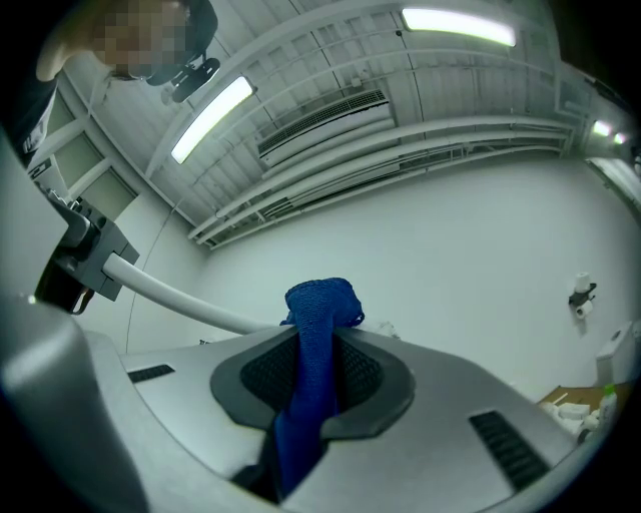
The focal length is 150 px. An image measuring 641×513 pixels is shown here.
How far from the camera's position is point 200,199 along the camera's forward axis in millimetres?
1947

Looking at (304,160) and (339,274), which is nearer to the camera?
(339,274)

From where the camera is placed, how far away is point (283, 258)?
144.9cm

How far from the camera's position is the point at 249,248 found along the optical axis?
6.060 feet

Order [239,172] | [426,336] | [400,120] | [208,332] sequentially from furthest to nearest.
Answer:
[239,172] > [208,332] > [400,120] > [426,336]

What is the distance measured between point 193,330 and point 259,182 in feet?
6.51

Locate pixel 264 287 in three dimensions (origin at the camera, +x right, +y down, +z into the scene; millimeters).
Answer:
(-490, 327, 1324)

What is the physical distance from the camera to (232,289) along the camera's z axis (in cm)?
153.0

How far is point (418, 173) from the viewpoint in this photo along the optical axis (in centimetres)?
117.1

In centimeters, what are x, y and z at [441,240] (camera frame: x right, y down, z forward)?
(82.9, -7.0, 85.5)

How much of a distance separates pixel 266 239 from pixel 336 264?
1029 mm

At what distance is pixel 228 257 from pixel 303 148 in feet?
5.68

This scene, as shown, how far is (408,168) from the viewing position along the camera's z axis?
4.321ft

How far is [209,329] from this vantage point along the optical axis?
4.343 feet

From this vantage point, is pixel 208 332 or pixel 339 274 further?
pixel 208 332

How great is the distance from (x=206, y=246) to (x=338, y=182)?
2.52 metres

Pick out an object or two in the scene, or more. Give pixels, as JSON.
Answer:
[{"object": "cloth", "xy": [314, 345]}, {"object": "handle", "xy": [175, 295]}]

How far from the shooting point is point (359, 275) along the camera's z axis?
1005 millimetres
